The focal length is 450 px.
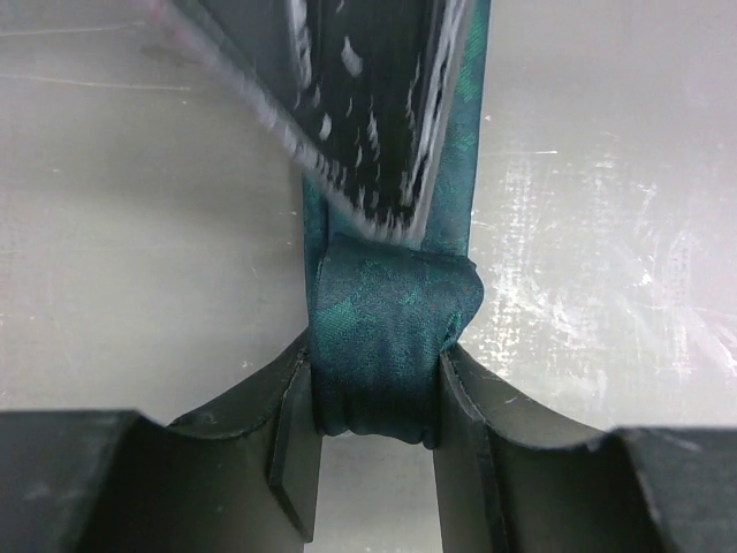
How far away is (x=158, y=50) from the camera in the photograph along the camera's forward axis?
15.3 cm

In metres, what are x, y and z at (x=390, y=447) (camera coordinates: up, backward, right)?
(-0.058, -0.153, 0.006)

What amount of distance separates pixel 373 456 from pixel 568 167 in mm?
118

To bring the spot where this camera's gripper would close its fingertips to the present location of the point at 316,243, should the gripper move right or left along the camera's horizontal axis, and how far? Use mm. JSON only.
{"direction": "left", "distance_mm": 20}

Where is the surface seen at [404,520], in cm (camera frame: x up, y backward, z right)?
(-8.4, -15.4, 1.0)

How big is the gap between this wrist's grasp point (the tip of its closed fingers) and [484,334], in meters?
0.036

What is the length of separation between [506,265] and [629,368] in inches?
2.14

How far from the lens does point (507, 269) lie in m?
0.151

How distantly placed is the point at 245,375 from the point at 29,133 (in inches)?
4.43

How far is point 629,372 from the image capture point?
0.151 meters

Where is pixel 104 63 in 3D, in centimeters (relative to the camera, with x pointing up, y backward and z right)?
(7.3, -15.3, -9.3)

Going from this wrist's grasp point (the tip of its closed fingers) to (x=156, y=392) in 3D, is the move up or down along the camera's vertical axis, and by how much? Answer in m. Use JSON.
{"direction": "down", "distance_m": 0.021}

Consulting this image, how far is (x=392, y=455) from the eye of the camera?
0.504ft

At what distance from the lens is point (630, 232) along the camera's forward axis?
150 mm

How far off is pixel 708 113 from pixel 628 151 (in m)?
0.029

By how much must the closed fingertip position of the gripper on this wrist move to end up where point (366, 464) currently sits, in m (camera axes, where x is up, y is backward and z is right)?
(-0.045, -0.005, -0.004)

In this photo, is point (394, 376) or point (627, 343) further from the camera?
point (627, 343)

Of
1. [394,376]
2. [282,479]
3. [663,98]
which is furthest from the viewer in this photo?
[663,98]

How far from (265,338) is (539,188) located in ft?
0.347

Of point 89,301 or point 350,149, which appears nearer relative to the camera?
point 350,149

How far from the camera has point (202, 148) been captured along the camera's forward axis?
15.3cm

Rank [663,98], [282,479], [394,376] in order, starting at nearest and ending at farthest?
[282,479] < [394,376] < [663,98]

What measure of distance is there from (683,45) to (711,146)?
3.5cm

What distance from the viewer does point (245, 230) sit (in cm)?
15.3

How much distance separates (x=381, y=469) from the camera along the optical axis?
154mm

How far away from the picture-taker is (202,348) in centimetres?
15.5
